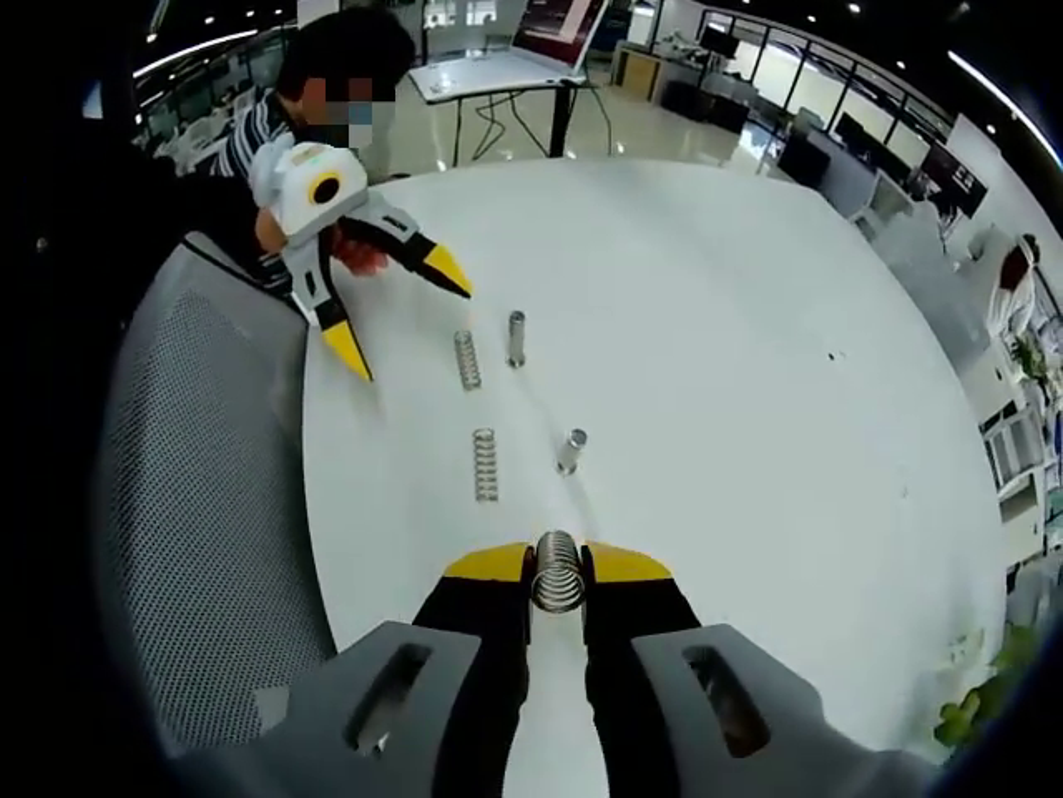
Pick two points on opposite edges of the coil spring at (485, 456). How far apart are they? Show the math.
True size ≈ 5.5 cm
Edge pixels: (485, 429), (485, 501)
Size in the image = 501 − 429 = 72 px
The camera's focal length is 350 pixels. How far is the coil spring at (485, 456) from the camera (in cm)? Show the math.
Distance from the camera = focal length × true size / size in the image = 350 × 5.5 / 72 = 26.7 cm
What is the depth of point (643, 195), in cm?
47.7
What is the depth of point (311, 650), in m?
0.17
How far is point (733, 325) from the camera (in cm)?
34.9
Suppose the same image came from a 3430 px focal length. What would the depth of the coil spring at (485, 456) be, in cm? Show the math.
Distance from the camera = focal length × true size / size in the image = 3430 × 5.5 / 72 = 262.0 cm
